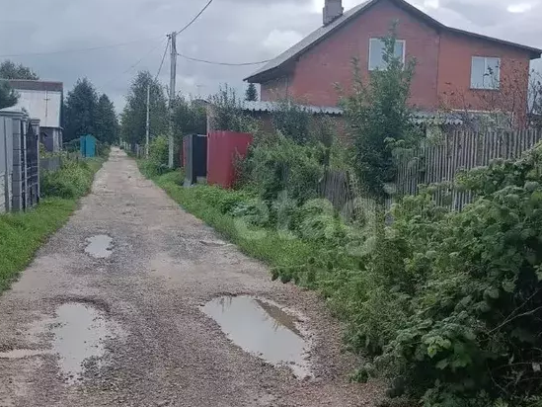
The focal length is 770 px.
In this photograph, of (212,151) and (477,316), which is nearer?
(477,316)

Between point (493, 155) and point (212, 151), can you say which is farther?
point (212, 151)

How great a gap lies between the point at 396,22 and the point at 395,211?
20.6 feet

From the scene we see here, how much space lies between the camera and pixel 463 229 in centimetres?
531

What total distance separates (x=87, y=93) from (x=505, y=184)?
72579 mm

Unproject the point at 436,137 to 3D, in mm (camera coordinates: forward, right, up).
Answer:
(10234, 2231, 884)

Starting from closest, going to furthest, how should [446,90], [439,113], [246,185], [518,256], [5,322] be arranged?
[518,256] < [5,322] < [439,113] < [246,185] < [446,90]

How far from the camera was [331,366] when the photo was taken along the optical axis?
6.26 metres

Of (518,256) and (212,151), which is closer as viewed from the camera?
(518,256)

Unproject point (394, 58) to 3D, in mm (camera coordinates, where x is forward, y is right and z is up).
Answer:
(11784, 1904, 2227)

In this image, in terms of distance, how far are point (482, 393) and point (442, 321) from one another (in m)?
0.52

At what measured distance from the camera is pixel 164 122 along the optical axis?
40.7 metres

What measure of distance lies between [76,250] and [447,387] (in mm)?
8432

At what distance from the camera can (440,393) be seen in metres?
4.95

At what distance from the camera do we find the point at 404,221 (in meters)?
6.55

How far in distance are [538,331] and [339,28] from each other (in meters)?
26.2

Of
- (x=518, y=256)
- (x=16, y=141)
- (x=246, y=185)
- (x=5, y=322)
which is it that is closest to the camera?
(x=518, y=256)

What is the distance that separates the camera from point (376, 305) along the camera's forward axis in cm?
631

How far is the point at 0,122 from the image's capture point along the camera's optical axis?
51.2ft

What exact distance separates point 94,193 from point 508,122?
16.3m

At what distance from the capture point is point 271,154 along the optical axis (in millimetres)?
17291

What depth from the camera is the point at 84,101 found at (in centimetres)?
7452

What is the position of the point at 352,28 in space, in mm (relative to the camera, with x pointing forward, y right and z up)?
(30353, 3249, 6922)
